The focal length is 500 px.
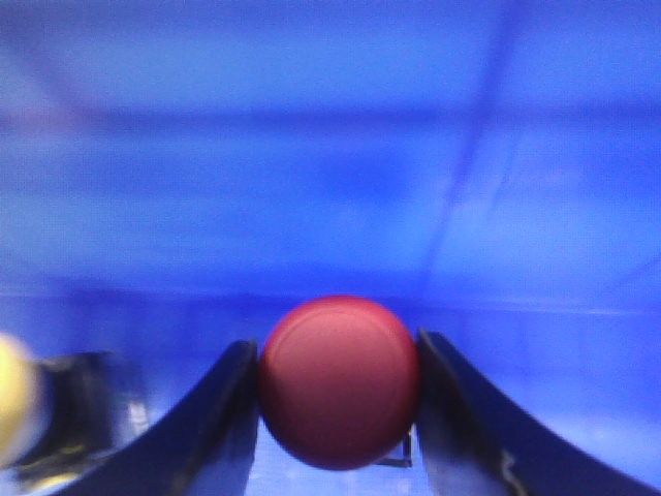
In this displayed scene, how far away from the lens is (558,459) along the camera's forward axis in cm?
6.8

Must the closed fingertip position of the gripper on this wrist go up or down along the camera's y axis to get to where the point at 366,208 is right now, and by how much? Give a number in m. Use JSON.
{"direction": "up", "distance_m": 0.038}

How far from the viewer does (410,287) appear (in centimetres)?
16.4

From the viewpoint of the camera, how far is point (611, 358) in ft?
0.547

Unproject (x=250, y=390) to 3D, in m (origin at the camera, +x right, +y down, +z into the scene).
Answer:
(-0.017, 0.031, 0.101)

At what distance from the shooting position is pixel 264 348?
0.349 feet

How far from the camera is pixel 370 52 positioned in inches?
2.69

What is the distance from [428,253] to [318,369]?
5.0 cm

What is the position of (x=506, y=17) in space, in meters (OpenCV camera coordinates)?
(0.021, -0.027, 0.062)

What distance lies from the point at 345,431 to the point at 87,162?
0.236ft

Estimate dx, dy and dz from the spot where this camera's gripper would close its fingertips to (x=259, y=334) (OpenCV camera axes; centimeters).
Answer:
(-2.7, 0.2, 5.8)

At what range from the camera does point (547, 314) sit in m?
0.173

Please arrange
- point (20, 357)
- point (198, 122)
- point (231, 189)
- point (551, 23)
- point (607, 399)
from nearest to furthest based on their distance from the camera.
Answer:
point (551, 23), point (198, 122), point (231, 189), point (20, 357), point (607, 399)

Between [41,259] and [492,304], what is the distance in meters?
0.145

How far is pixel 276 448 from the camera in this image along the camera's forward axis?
0.532 ft

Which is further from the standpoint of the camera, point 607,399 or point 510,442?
point 607,399

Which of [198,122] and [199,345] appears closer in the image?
[198,122]

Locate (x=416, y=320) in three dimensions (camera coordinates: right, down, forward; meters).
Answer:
(0.028, 0.029, 0.173)

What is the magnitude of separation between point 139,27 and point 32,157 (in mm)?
48

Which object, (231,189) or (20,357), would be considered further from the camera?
(20,357)

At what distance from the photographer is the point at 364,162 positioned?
3.70 inches

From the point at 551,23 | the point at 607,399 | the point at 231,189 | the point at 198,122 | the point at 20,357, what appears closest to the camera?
the point at 551,23

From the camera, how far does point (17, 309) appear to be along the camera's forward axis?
0.604 ft

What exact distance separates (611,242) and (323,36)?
3.66 inches

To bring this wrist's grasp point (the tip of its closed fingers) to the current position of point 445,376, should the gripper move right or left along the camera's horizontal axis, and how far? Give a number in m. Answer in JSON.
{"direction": "right", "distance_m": 0.020}

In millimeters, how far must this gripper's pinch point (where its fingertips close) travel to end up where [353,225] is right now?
35

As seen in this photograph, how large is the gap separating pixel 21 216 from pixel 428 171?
0.323 feet
